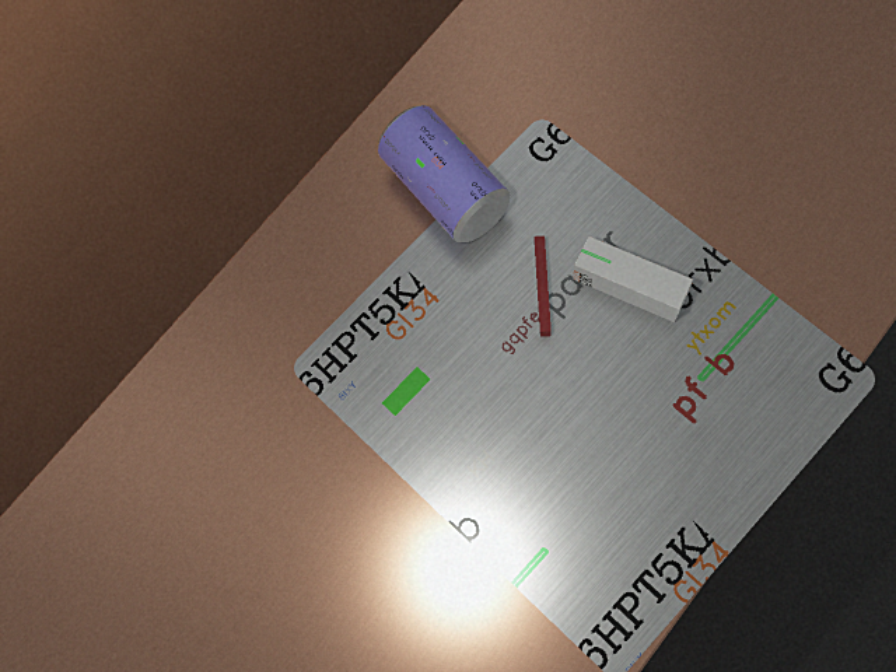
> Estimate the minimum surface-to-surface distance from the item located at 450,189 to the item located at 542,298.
0.04 meters.
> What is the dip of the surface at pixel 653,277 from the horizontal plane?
0 degrees.
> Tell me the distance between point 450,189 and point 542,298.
0.13 meters.
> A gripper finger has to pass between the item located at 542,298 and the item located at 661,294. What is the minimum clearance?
0.02 meters.
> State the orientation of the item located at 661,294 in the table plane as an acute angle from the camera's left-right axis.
27 degrees.
